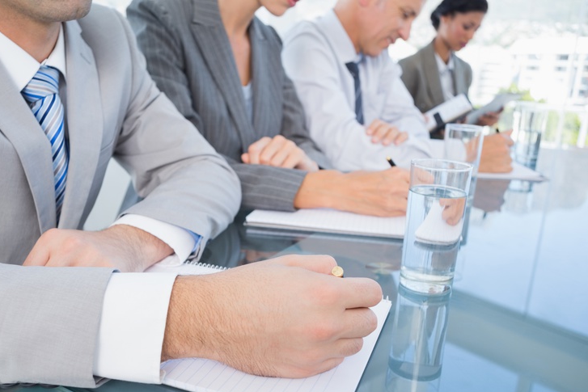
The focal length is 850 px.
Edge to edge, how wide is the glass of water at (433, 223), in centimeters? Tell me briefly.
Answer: Roughly 5.7 cm.
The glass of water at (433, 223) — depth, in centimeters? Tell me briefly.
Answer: Approximately 86.3 cm.
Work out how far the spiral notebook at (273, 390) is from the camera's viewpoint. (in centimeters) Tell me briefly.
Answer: Looks like 68.1 cm.
